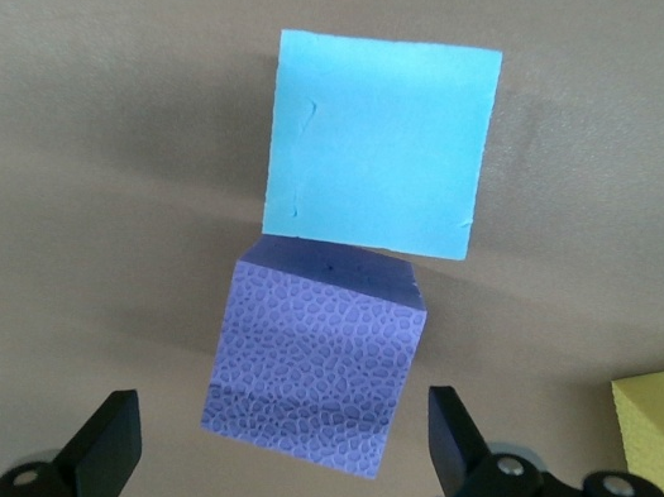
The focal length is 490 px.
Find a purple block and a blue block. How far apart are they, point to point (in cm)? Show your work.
Purple block: at (323, 320), depth ≈ 15.0 cm
Blue block: at (380, 130), depth ≈ 13.9 cm
Offset in the image plane ≈ 5.8 cm
Depth offset = 15.0 - 13.9 = 1.1 cm
Straight-line distance = √(offset in the image plane² + depth offset²) = √(5.8² + 1.1²) = 5.9 cm
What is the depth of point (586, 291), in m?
0.198
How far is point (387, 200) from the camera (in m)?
0.142
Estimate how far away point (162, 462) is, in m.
0.232
